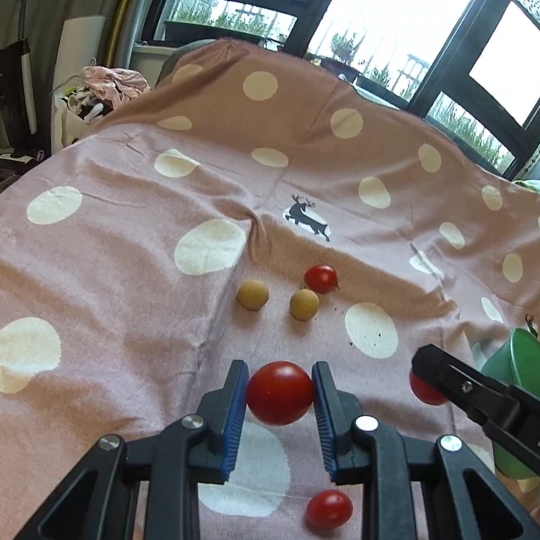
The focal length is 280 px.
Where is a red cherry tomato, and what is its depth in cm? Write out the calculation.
Position in the image: (281, 389)
Endpoints: (251, 412), (307, 374)
Size in the image = sqrt((307 - 251)**2 + (412 - 374)**2) = 68 px
Real size ~ 2.8 cm
Distance = focal length * real size / size in the image = 280 * 2.8 / 68 = 11.5 cm
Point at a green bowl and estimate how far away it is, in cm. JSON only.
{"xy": [510, 360], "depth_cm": 21.7}
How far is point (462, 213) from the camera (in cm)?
50.9
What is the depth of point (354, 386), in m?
0.225
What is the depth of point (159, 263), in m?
0.222
